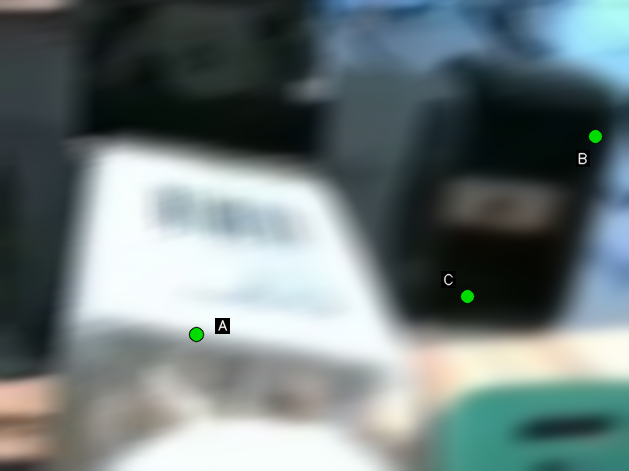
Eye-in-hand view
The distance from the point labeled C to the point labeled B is 4 centimetres.
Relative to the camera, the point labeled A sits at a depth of 10 centimetres.
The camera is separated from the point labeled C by 24 centimetres.
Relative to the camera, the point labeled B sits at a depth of 23 centimetres.
